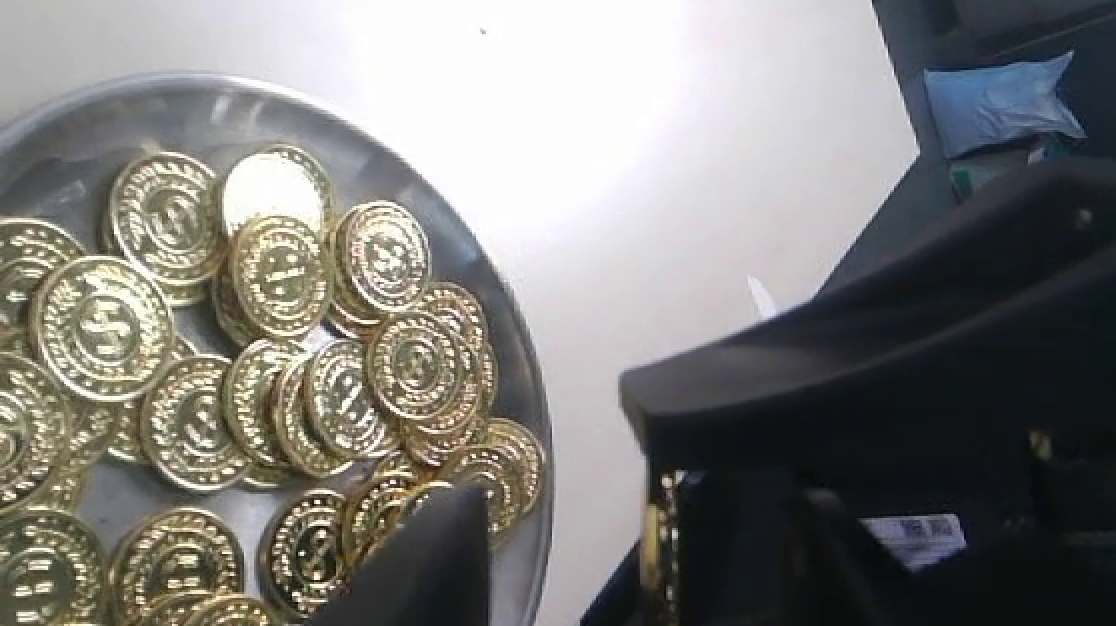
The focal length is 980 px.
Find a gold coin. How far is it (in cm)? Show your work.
Location: (101, 319)
Endpoints: (50, 275), (155, 380)
Apparent size = sqrt((155 - 50)^2 + (380 - 275)^2) = 148 px
Actual size ≈ 3.3 cm
Distance = focal length * actual size / apparent size = 980 * 3.3 / 148 = 21.9 cm
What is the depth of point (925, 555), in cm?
46.9
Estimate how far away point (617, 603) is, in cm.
40.8
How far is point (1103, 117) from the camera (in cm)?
339.2
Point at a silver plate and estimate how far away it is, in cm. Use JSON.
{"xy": [65, 155], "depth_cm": 23.2}
